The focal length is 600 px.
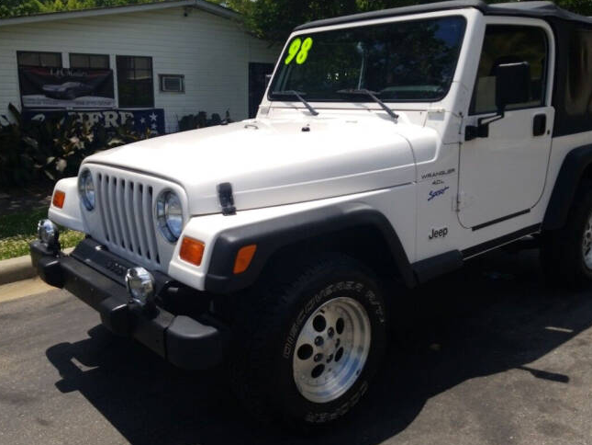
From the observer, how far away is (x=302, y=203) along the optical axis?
9.84ft

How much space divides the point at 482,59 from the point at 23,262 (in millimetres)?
4366

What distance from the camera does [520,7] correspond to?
156 inches

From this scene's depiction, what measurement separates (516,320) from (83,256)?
309 cm

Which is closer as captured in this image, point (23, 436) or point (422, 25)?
point (23, 436)

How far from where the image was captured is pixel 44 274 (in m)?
3.51

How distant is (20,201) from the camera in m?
8.98

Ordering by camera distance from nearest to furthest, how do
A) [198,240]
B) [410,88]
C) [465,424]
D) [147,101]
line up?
[198,240] < [465,424] < [410,88] < [147,101]

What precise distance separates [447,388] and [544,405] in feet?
1.77

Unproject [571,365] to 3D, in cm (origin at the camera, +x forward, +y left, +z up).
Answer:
(376, -174, -90)

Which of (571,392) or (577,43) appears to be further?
(577,43)

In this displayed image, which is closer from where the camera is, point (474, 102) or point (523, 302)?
point (474, 102)

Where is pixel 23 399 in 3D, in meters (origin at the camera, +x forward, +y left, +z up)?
(3.56, 1.58, -1.03)

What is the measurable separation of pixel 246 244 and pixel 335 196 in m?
0.69

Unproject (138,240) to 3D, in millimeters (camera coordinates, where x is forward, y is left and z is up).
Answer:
(3165, 820, -93)

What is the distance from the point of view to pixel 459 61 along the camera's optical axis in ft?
11.7

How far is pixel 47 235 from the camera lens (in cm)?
368

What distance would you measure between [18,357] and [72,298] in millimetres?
1098

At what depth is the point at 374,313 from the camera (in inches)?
124

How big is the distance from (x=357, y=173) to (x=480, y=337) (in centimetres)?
178

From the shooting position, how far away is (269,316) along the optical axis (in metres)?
2.76

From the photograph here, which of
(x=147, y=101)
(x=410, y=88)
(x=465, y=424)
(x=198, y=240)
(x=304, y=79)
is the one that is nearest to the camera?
(x=198, y=240)

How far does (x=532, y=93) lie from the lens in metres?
4.19
